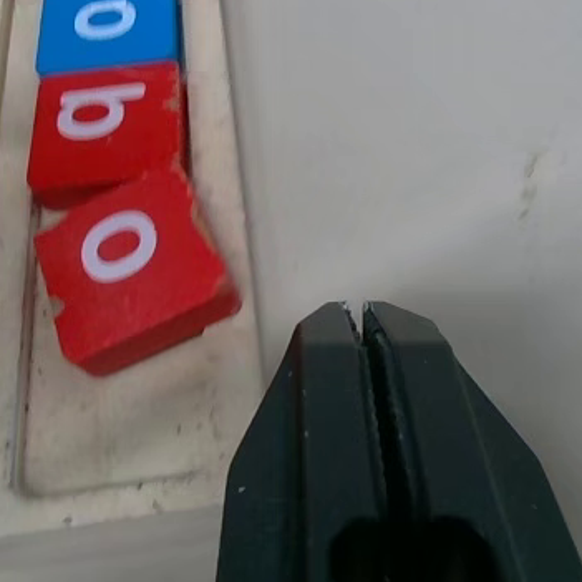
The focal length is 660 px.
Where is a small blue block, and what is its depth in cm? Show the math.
Position in the image: (101, 20)
Opposite edges: (40, 29), (177, 12)
Size in the image = √((177 − 40)² + (29 − 12)²) = 138 px
True size ≈ 3.2 cm
Distance from the camera = focal length × true size ÷ size in the image = 660 × 3.2 ÷ 138 = 15.3 cm
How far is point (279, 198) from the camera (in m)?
0.131
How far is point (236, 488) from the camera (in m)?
0.065
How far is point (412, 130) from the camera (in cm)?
13.8
